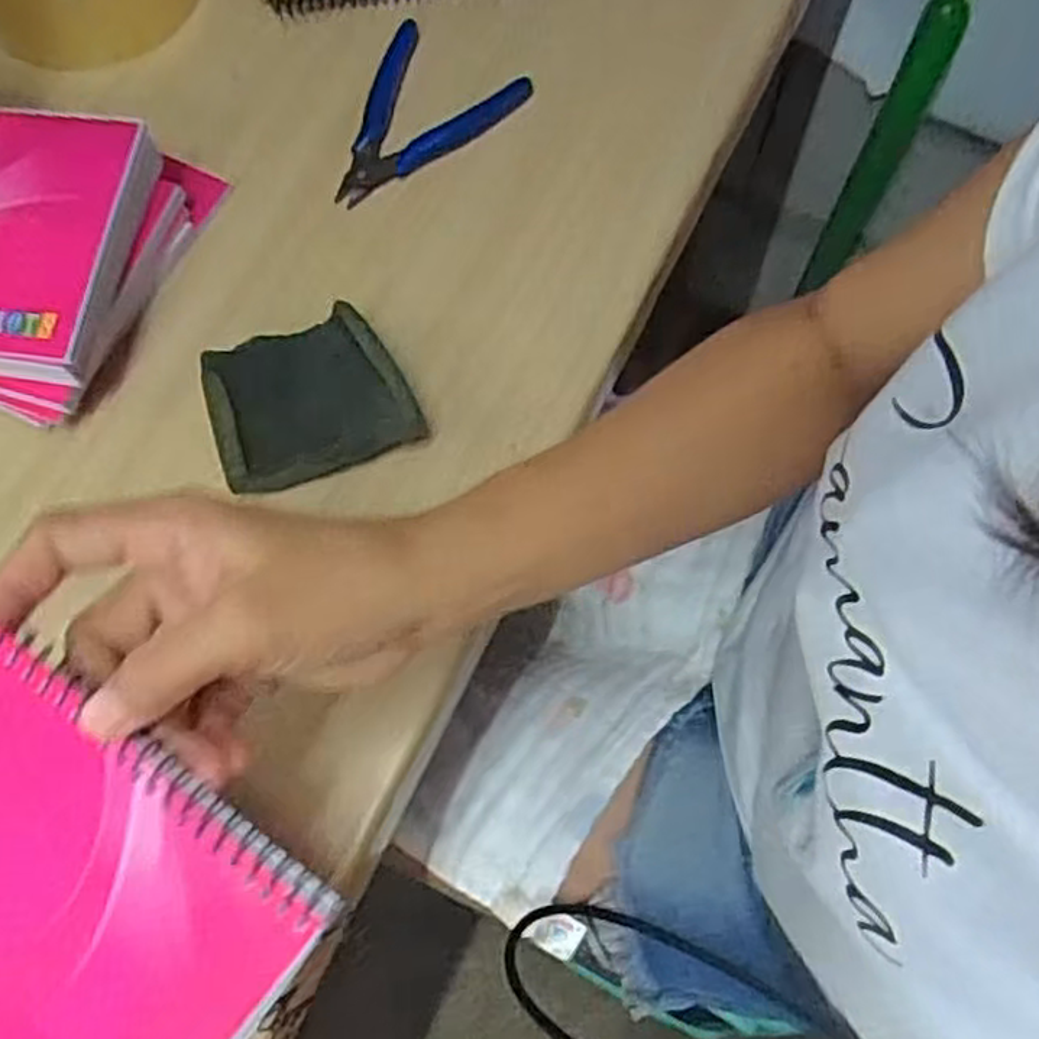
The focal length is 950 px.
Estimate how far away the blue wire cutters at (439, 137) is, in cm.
51.6
